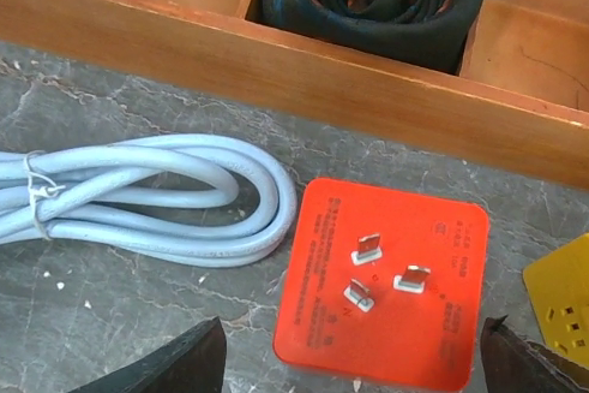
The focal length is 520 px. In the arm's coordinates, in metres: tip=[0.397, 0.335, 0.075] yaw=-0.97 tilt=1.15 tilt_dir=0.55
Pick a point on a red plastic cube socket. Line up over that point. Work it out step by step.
Red plastic cube socket: at (401, 343)
Going straight down, the gripper lands at: (351, 333)
Gap right in the image ≈ 0.015 m
Gap up in the image ≈ -0.003 m
Image right, in the arm's axes = (cos(yaw), sin(yaw)) = (cos(-0.97), sin(-0.97)) = (0.565, -0.825)
Image up, in the arm's axes = (-sin(yaw), cos(yaw)) = (0.825, 0.565)
Move = gap right × image right + gap up × image up = 0.015 × (0.565, -0.825) + (-0.003) × (0.825, 0.565) = (0.006, -0.014) m
Target = tip + move = (0.397, 0.335) + (0.006, -0.014) = (0.403, 0.321) m
Length of the move = √(0.006² + (-0.014)²) = 0.015 m
Lined up before moving (within 0.02 m)? 0.015 < 0.02, so yes
